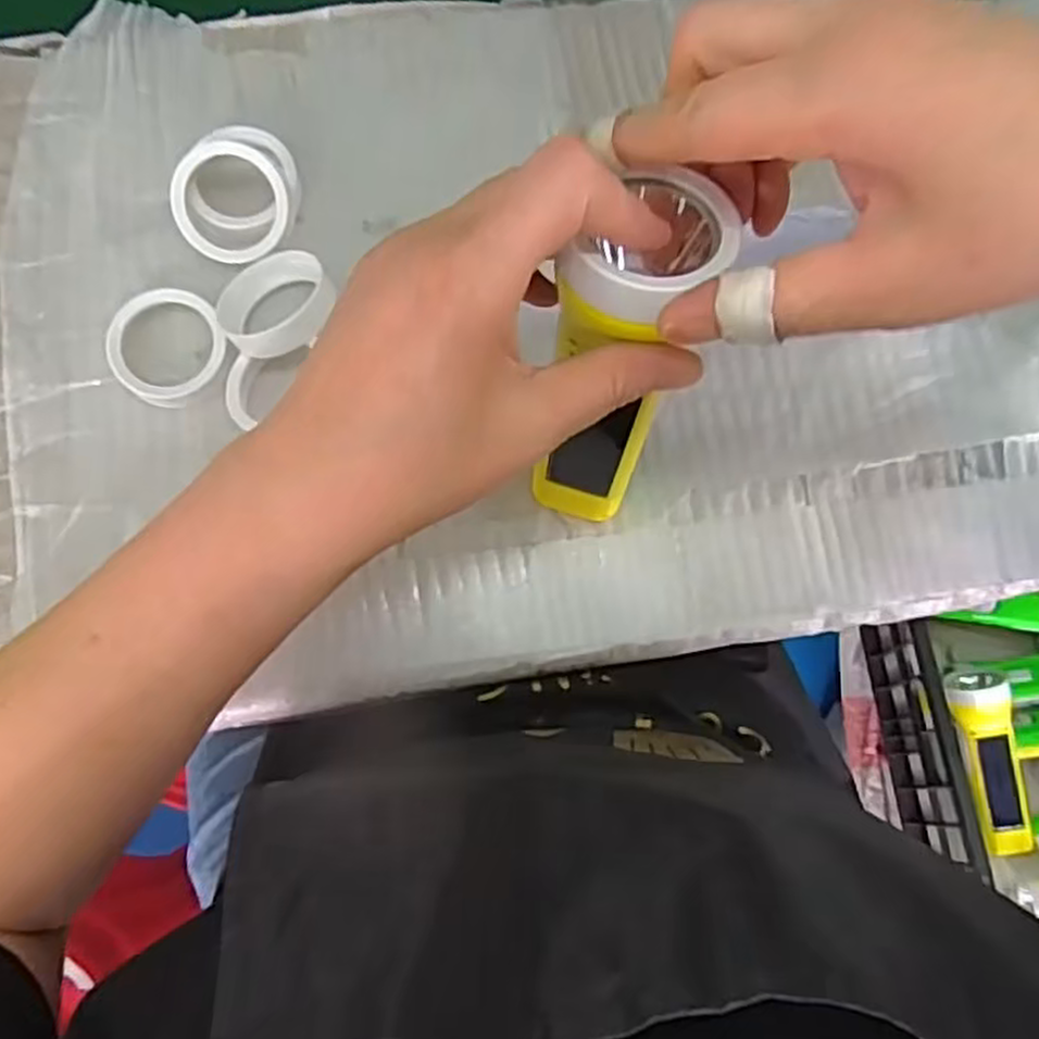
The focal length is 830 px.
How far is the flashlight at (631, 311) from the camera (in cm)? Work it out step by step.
Endpoints: (691, 170), (537, 501)
Real size: about 13.6 cm
Apparent size = sqrt((691 - 537)^2 + (501 - 170)^2) = 365 px
Distance = focal length * real size / apparent size = 830 * 13.6 / 365 = 30.9 cm
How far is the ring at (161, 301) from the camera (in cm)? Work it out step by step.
Endpoints: (105, 345), (227, 345)
Real size: about 5.6 cm
Apparent size = 227 - 105 = 122 px
Distance = focal length * real size / apparent size = 830 * 5.6 / 122 = 38.1 cm
